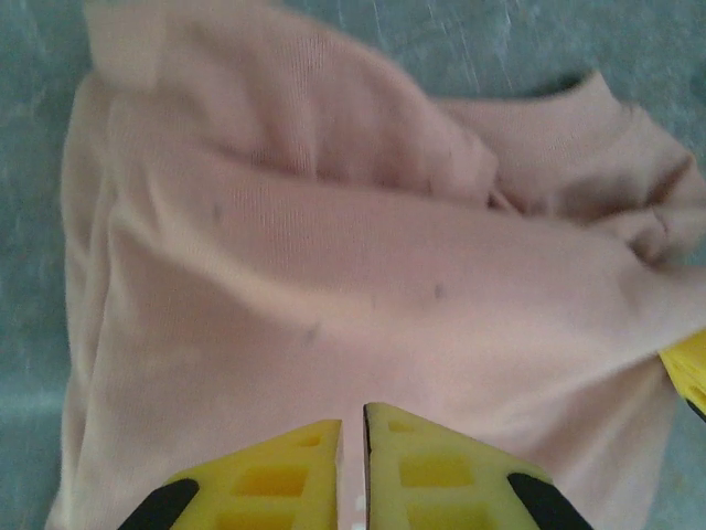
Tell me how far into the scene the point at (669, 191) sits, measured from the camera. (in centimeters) 19.1
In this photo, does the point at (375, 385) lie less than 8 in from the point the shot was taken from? Yes.
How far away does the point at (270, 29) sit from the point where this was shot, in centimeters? 10.4
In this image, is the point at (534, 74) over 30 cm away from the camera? No.
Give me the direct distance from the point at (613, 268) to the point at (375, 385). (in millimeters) 91
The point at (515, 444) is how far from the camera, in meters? 0.177
